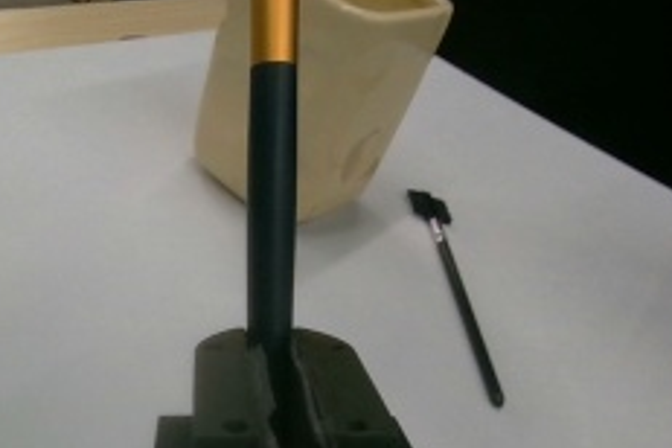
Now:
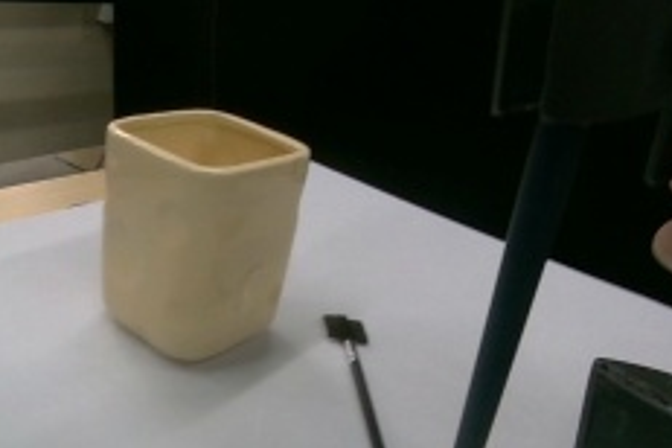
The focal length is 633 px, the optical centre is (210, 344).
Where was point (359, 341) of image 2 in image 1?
[443, 221]
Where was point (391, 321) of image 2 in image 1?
[469, 203]
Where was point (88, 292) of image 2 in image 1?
[169, 138]
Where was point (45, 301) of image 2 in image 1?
[126, 143]
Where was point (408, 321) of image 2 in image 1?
[485, 204]
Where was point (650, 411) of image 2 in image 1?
on the gripper
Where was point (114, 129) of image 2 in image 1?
out of view
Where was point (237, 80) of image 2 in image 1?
out of view
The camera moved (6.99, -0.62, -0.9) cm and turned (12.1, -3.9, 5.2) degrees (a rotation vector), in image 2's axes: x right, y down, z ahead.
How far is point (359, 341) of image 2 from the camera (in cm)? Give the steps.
Same point in image 1: (443, 221)
Lens distortion: small
Without the rotation = (443, 221) rotated by (-12.1, 3.9, -5.2) degrees = (481, 332)
Parallax in x = 481 - 359 = 122 px
Pixels from centre = 481 - 210 = 271 px
Depth = (focal length × move right - pixels from centre × move ahead) / parallax = (633 × 6.99 - 271 × (-0.9)) / 122 = (4424.67 - (-243.9)) / 122 = 4668.57 / 122 = 38.3 cm
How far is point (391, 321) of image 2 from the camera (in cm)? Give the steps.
Same point in image 1: (469, 203)
Lens distortion: small
Without the rotation = (469, 203) rotated by (-12.1, 3.9, -5.2) degrees = (505, 312)
Parallax in x = 505 - 391 = 114 px
Pixels from centre = 505 - 210 = 295 px
Depth = (focal length × move right - pixels from centre × move ahead) / parallax = (633 × 6.99 - 295 × (-0.9)) / 114 = (4424.67 - (-265.5)) / 114 = 4690.17 / 114 = 41.1 cm
